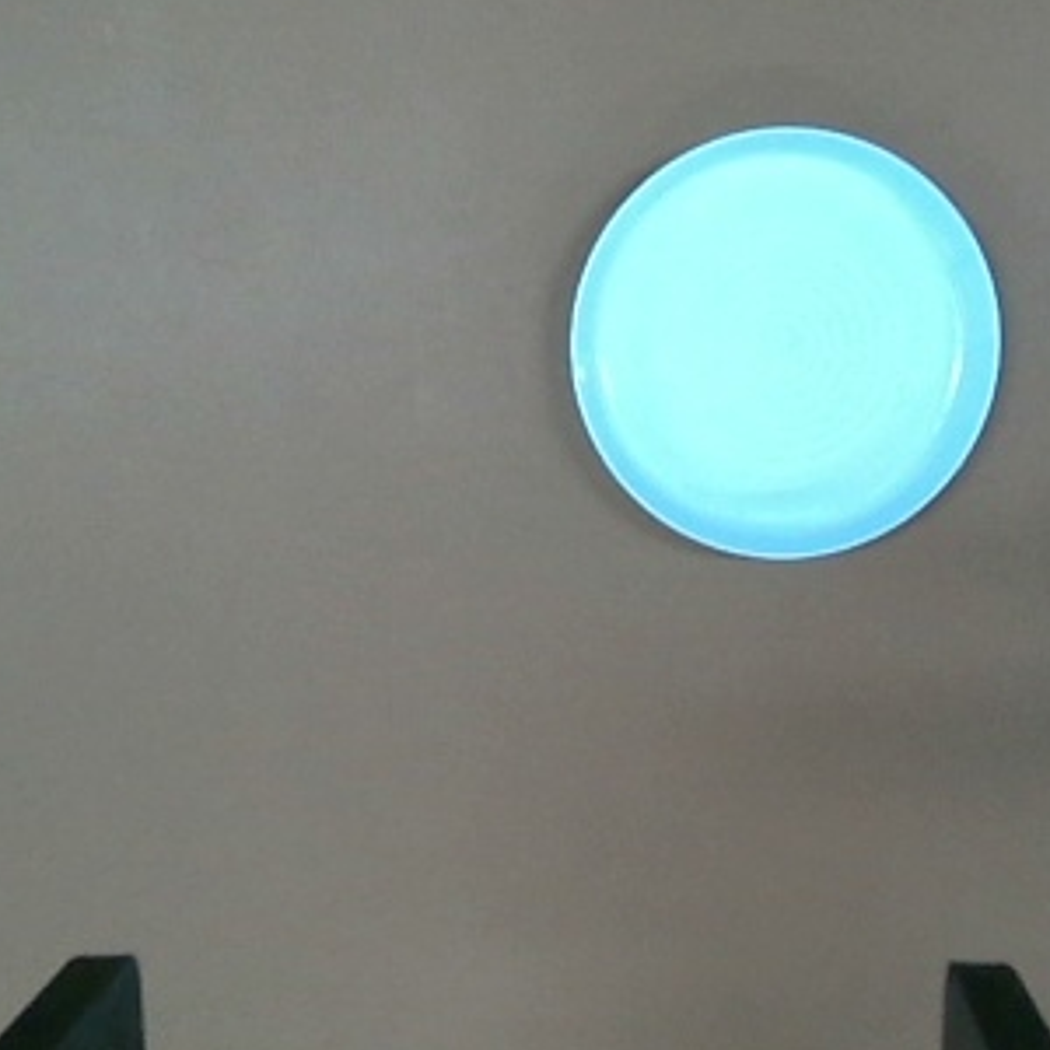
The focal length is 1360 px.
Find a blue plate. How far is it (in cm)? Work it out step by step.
Location: (785, 341)
Edges: (785, 127), (785, 558)
Size in the image = 558 - 127 = 431 px
Actual size: about 18.7 cm
Distance = focal length * actual size / size in the image = 1360 * 18.7 / 431 = 59.0 cm
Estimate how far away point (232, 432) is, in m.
0.613
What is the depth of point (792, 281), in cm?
59.7
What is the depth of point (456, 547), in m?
0.618
